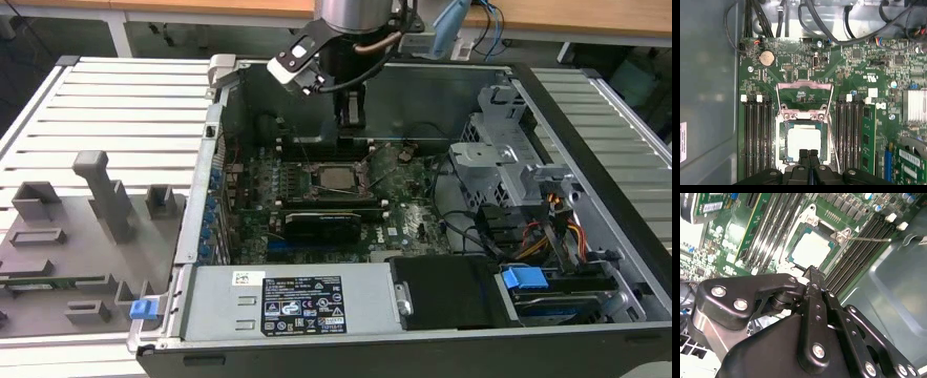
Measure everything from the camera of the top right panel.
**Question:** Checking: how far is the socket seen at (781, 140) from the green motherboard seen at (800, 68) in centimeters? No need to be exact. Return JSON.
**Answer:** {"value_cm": 10}

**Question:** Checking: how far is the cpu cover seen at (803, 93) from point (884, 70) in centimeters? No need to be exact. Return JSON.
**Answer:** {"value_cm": 11}

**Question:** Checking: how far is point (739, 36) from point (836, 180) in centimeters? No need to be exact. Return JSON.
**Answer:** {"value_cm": 21}

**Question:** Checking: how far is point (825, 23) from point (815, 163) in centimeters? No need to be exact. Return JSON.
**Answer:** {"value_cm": 20}

